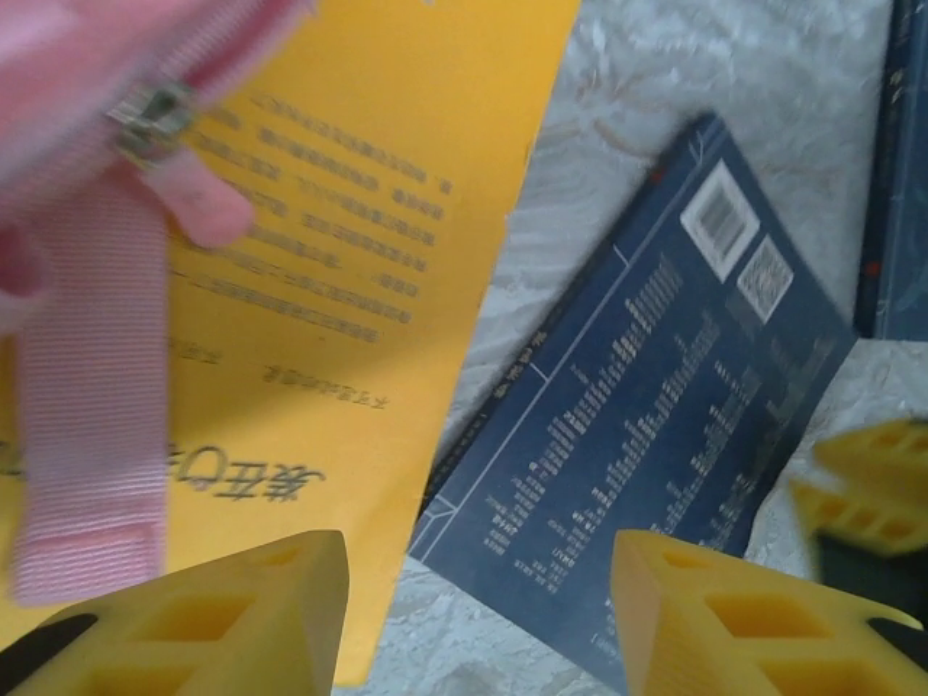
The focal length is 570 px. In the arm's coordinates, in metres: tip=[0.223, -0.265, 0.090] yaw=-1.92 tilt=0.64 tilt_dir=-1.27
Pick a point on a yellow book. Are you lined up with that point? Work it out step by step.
Yellow book: at (363, 218)
Spot straight below the gripper: (348, 464)
Offset right in the picture ≈ 0.004 m
Offset up in the picture ≈ 0.063 m
Picture right, in the arm's axes = (cos(yaw), sin(yaw)) = (cos(-1.92), sin(-1.92)) = (-0.342, -0.940)
Picture up, in the arm's axes = (-sin(yaw), cos(yaw)) = (0.940, -0.342)
Move = offset right · picture right + offset up · picture up = 0.004 · (-0.342, -0.940) + 0.063 · (0.940, -0.342) = (0.058, -0.025) m
Target = tip + move = (0.223, -0.265) + (0.058, -0.025) = (0.281, -0.290) m
Distance to move = √(0.058² + (-0.025)²) = 0.063 m
Lined up (within 0.02 m)? 0.063 ≥ 0.02, so no
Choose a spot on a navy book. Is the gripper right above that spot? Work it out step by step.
Navy book: at (653, 392)
Spot straight below the gripper: (348, 464)
Offset right in the picture ≈ 0.115 m
Offset up in the picture ≈ 0.009 m
Picture right, in the arm's axes = (cos(yaw), sin(yaw)) = (cos(-1.92), sin(-1.92)) = (-0.342, -0.940)
Picture up, in the arm's axes = (-sin(yaw), cos(yaw)) = (0.940, -0.342)
Move = offset right · picture right + offset up · picture up = 0.115 · (-0.342, -0.940) + 0.009 · (0.940, -0.342) = (-0.031, -0.111) m
Target = tip + move = (0.223, -0.265) + (-0.031, -0.111) = (0.192, -0.376) m
Distance to move = √((-0.031)² + (-0.111)²) = 0.115 m
Lined up (within 0.02 m)? 0.115 ≥ 0.02, so no
